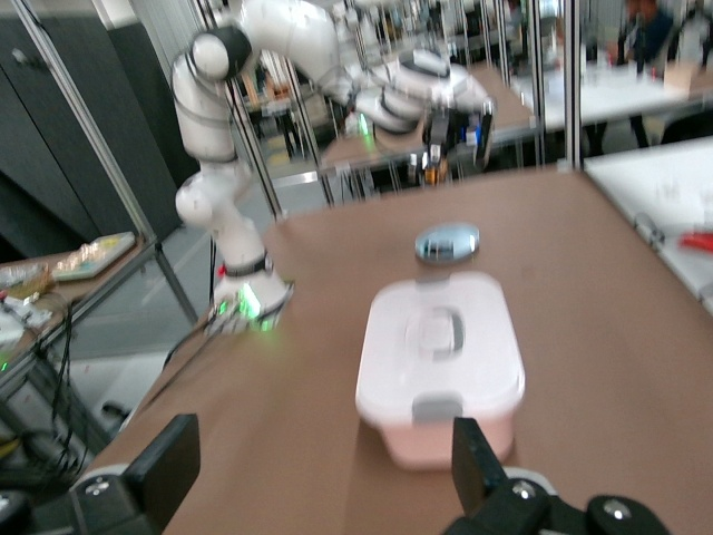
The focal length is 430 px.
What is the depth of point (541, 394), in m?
0.727
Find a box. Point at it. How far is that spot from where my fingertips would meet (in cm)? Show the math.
Where the fingertips would meet: at (330, 426), depth ≈ 16.4 cm
Box: at (441, 361), depth ≈ 63.5 cm
Forward = object depth − fingertip depth = 63.5 − 16.4 = 47.1 cm
Right of the fingertips ≈ 13.2 cm
Down from the fingertips ≈ 7.6 cm
Straight-line distance = √(forward² + right² + down²) = √(47.1² + 13.2² + 7.6²) = 49.5 cm
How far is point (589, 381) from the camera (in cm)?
72.2
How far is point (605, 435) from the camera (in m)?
0.634
